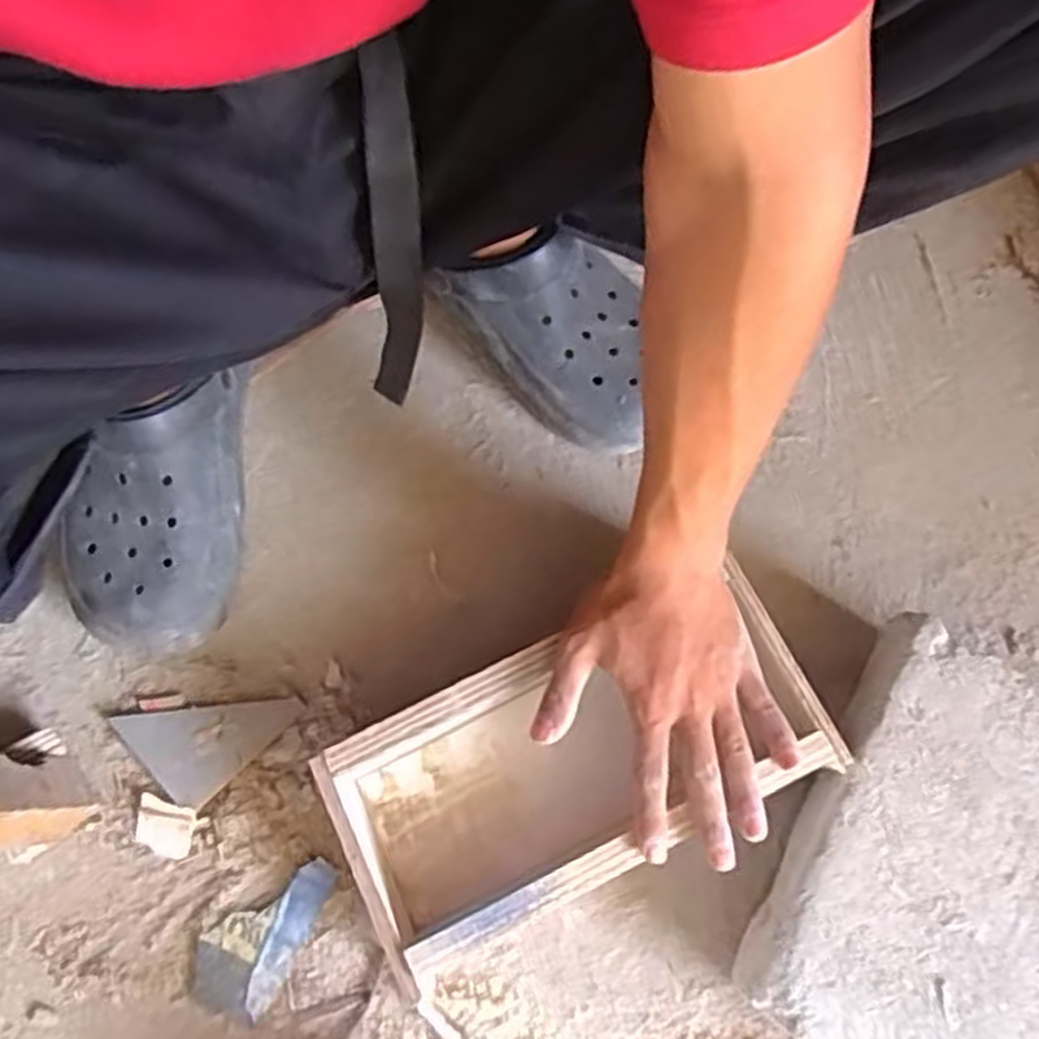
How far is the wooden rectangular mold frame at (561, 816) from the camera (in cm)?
54.7
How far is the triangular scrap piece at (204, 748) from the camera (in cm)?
59.5
